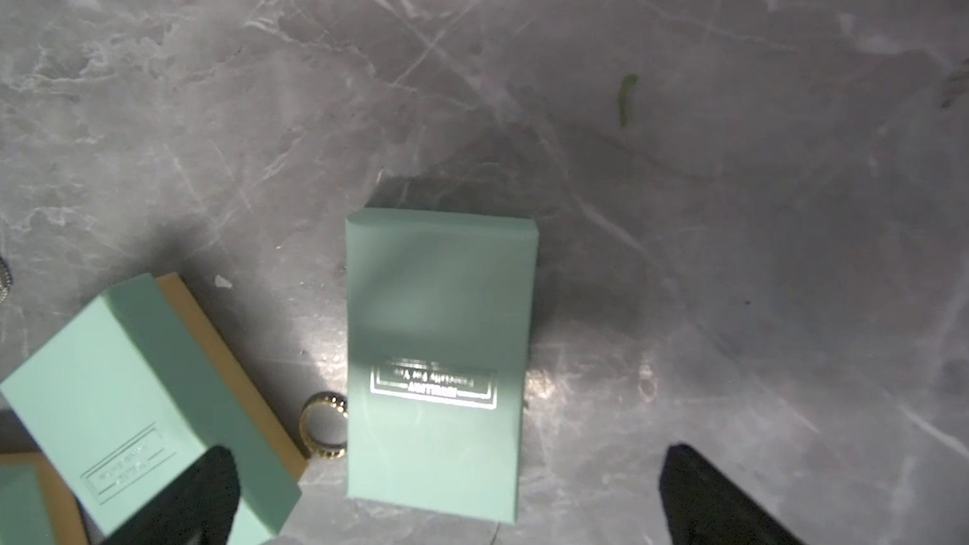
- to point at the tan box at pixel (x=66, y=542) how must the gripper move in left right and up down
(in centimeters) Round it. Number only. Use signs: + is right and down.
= -14, +8
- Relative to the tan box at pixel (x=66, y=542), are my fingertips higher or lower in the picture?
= higher
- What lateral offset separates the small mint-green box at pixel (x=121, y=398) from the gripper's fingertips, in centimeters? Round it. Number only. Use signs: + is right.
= -9
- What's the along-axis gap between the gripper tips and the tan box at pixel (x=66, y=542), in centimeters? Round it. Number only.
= 3
